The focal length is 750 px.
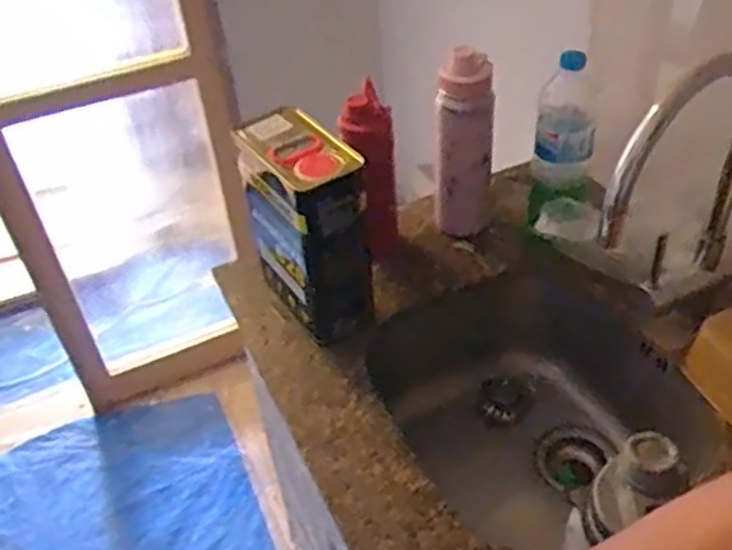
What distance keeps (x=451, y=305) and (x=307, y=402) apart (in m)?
0.32

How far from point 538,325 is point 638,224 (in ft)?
0.77

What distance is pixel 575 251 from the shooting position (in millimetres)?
988

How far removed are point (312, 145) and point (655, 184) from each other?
444 millimetres

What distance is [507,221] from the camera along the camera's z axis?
1098 mm

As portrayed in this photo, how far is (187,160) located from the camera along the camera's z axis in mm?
2281

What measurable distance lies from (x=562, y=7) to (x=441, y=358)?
578mm

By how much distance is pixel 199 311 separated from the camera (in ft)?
7.88

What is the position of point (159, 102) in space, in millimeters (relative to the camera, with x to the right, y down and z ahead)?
(-494, -410, 1817)

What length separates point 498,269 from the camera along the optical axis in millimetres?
1107

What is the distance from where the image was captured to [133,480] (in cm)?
194.1

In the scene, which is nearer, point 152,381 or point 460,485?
point 460,485

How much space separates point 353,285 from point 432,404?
312 millimetres

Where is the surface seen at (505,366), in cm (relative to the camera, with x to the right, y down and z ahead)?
(21.4, 14.1, 115.0)

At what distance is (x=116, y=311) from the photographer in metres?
2.37

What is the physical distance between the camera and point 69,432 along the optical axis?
6.708 feet

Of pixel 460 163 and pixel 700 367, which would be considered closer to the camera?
pixel 700 367

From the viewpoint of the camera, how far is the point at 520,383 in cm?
115.4

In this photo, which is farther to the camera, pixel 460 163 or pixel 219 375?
pixel 219 375

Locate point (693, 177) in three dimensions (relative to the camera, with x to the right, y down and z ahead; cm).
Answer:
(41.9, -12.5, 95.0)

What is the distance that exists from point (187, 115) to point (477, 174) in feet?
3.59

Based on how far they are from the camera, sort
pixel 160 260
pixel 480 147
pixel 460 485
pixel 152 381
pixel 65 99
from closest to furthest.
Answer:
1. pixel 480 147
2. pixel 460 485
3. pixel 65 99
4. pixel 152 381
5. pixel 160 260

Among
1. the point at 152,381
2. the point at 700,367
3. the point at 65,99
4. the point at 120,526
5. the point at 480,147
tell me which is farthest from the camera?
the point at 152,381
